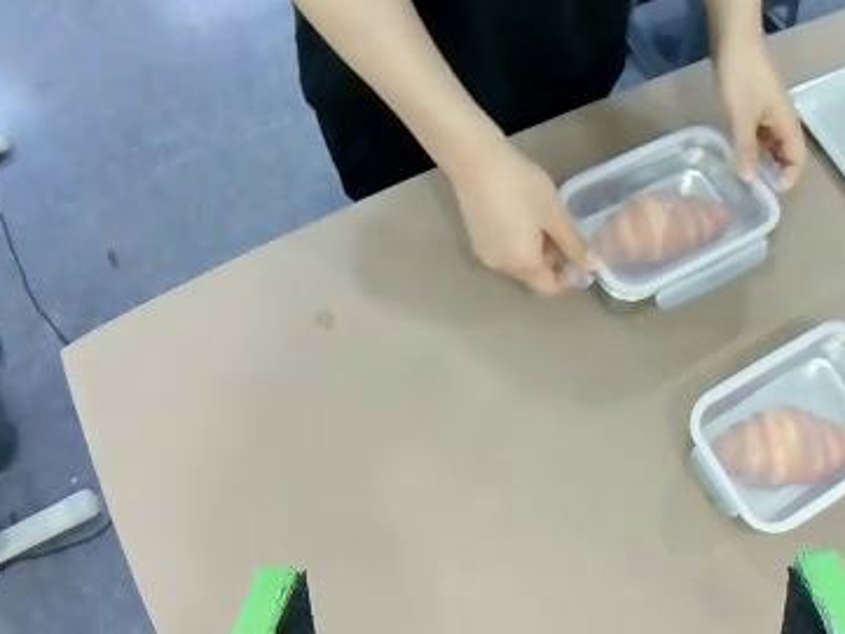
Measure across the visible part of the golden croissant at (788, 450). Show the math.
Physical size ≈ 6.4 cm
Edges: (788, 410), (788, 483)
Size in pixels = 483 - 410 = 73 px
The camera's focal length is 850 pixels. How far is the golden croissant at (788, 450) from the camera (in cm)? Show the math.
Depth = focal length · physical size / size in pixels = 850 · 6.4 / 73 = 74.5 cm
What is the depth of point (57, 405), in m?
1.632
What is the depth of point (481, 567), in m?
0.700
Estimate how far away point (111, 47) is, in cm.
195.7
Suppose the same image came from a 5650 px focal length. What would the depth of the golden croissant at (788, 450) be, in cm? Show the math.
Depth = focal length · physical size / size in pixels = 5650 · 6.4 / 73 = 495.3 cm
